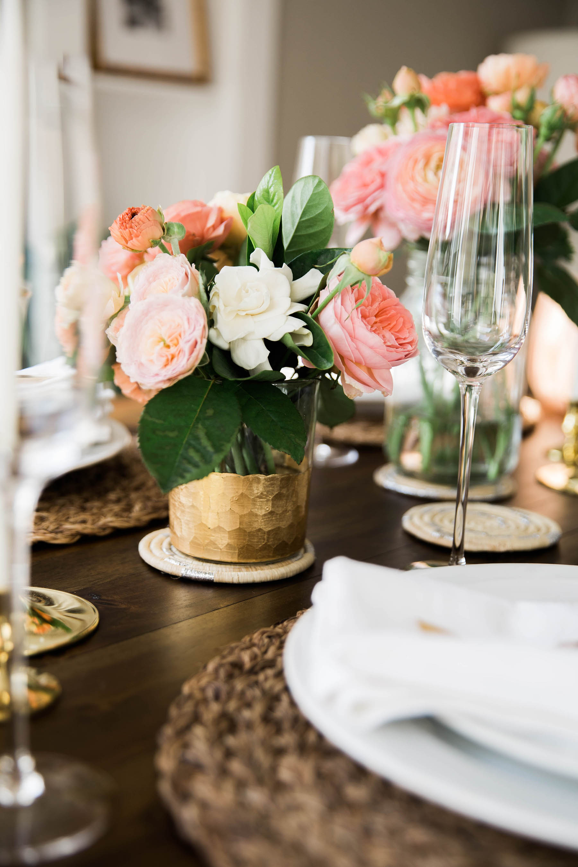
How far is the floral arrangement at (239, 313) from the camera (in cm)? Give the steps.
Endpoints: (116, 386), (405, 309)
Physical size ≈ 22.2 cm
Apparent size = √((405 − 116)² + (386 − 309)²) = 299 px
Focal length ≈ 820 px
Depth = focal length × physical size / apparent size = 820 × 22.2 / 299 = 60.9 cm
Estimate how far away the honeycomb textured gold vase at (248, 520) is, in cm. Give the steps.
Endpoints: (169, 519), (307, 513)
Physical size ≈ 10.9 cm
Apparent size = √((307 − 169)² + (519 − 513)²) = 138 px
Depth = focal length × physical size / apparent size = 820 × 10.9 / 138 = 64.8 cm
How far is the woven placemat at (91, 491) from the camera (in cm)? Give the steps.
Endpoints: (31, 539), (152, 477)
Physical size ≈ 13.1 cm
Apparent size = √((152 − 31)² + (539 − 477)²) = 136 px
Depth = focal length × physical size / apparent size = 820 × 13.1 / 136 = 79.0 cm
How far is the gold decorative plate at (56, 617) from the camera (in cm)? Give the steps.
Endpoints: (25, 621), (98, 621)
Physical size ≈ 4.8 cm
Apparent size = 98 − 25 = 73 px
Depth = focal length × physical size / apparent size = 820 × 4.8 / 73 = 53.9 cm
